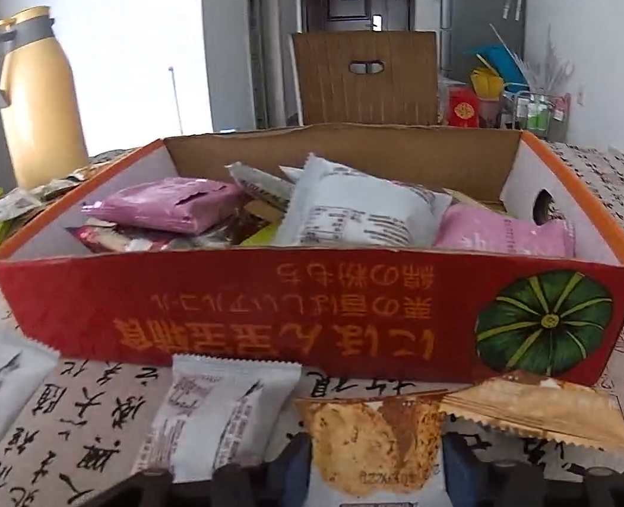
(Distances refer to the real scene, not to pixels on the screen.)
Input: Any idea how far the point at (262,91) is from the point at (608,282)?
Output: 385.4 cm.
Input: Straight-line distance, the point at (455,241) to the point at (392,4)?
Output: 476.0 cm.
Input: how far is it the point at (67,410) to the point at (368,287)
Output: 16.6 cm.
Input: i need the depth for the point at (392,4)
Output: 408.0 cm.
